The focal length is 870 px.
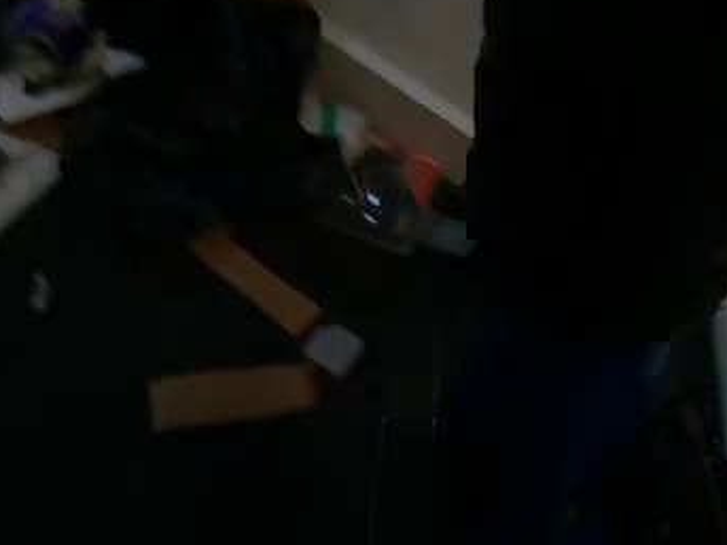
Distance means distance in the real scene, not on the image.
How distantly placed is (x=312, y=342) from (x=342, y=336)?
0.100 ft

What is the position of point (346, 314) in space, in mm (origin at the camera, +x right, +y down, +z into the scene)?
(-16, 41, 856)

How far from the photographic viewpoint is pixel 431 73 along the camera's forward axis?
0.905 metres

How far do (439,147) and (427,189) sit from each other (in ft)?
0.161

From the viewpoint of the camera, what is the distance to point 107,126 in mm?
841

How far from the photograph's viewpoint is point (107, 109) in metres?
0.845

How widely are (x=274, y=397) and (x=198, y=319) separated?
0.330 ft

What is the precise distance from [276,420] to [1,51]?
0.434 m

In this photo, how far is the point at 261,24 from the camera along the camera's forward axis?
2.830ft

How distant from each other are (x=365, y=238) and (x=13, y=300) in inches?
13.15

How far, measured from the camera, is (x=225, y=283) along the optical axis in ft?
2.743

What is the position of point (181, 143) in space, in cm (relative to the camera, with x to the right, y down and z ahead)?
(-17.4, -12.5, 84.3)

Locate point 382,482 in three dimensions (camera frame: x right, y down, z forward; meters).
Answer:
(0.002, 0.019, 0.079)

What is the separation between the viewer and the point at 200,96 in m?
0.840

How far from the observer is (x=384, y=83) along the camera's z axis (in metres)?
0.922

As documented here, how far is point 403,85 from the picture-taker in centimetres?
91.9

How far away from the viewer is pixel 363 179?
3.015 ft

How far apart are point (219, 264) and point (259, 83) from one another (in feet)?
0.582
